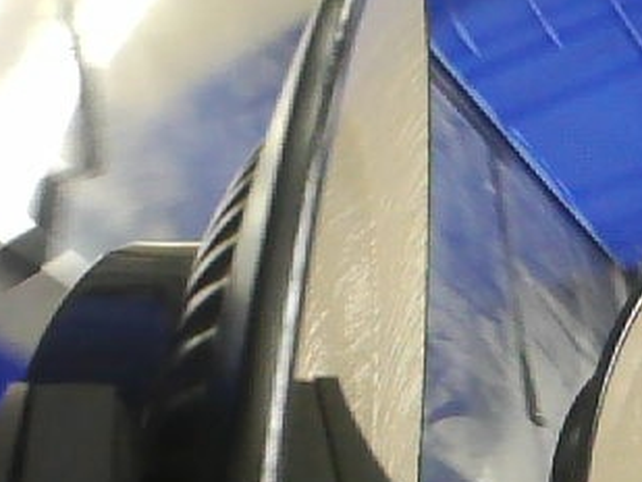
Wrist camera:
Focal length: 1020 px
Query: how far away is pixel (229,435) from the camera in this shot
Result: 9.0 centimetres
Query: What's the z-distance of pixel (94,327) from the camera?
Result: 12.7 centimetres
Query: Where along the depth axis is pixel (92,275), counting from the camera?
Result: 14.3 centimetres
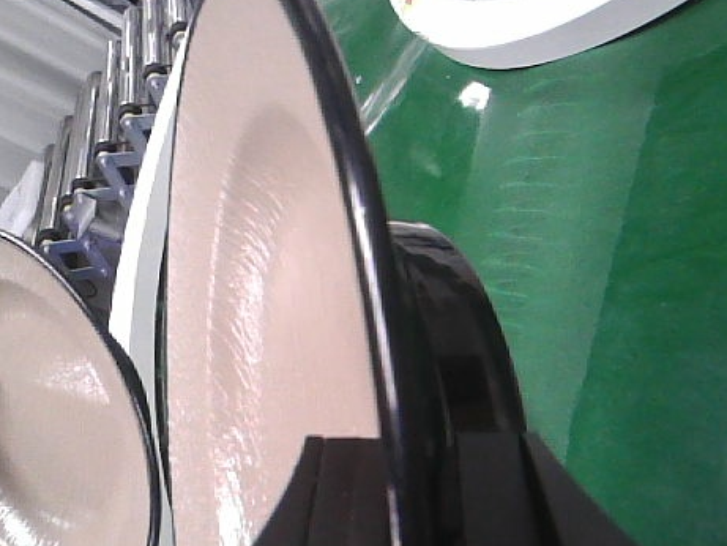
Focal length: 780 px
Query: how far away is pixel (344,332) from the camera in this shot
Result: 18.5 centimetres
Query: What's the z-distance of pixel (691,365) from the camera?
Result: 37.1 centimetres
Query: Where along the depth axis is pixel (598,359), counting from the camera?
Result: 41.7 centimetres
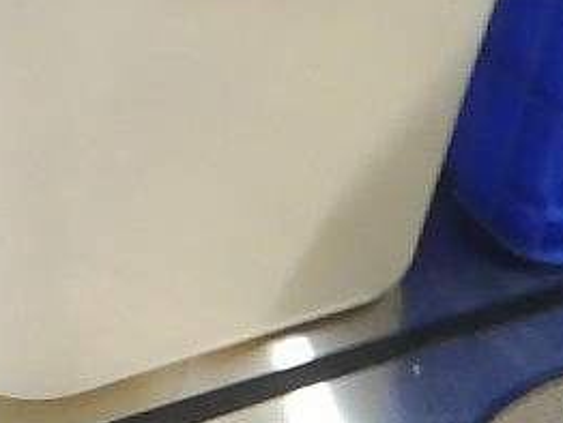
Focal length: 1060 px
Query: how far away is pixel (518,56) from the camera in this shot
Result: 48.2 centimetres
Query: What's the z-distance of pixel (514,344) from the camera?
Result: 48.5 centimetres
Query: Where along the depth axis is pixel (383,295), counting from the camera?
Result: 50.1 centimetres
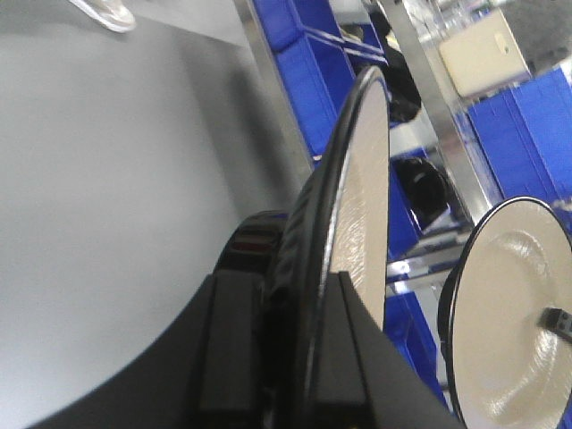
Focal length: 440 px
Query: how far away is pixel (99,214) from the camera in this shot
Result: 124.1 centimetres
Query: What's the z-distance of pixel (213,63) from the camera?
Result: 195.5 centimetres
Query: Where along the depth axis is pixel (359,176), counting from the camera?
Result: 20.5 centimetres
